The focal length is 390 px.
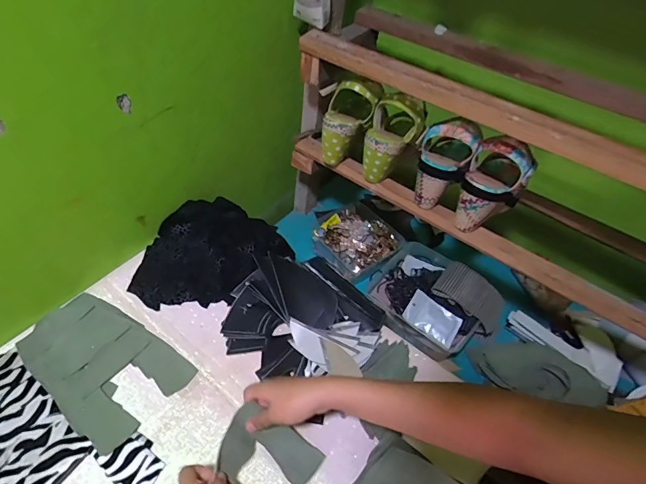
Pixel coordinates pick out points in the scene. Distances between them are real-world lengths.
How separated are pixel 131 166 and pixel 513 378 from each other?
0.746m

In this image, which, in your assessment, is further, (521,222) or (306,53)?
(521,222)

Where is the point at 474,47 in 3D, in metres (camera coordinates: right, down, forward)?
(0.235, -0.307, 0.644)

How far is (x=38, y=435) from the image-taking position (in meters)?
0.460

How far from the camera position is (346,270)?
0.825 metres

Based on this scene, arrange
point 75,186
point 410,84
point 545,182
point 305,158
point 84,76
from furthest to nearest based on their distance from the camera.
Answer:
point 545,182 → point 305,158 → point 410,84 → point 75,186 → point 84,76

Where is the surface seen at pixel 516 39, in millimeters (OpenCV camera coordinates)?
(345, -365, 744)

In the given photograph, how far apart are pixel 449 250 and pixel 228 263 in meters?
0.529

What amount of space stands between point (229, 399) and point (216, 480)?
0.408ft

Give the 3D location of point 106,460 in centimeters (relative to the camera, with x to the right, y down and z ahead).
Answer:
(-26.7, 27.0, 46.1)

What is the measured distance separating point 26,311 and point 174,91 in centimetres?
38.8

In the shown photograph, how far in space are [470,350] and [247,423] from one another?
1.572 ft

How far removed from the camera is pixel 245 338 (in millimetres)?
584

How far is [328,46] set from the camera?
61.1 cm

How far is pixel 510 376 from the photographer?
2.458ft

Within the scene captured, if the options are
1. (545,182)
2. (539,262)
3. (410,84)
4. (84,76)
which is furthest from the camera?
(545,182)

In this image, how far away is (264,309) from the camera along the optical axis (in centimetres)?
60.1

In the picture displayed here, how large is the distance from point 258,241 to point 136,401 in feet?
0.982

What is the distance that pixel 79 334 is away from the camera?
549mm

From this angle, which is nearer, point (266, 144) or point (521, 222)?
point (266, 144)

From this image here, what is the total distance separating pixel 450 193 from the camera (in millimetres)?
768

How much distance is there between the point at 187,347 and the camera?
0.582 meters
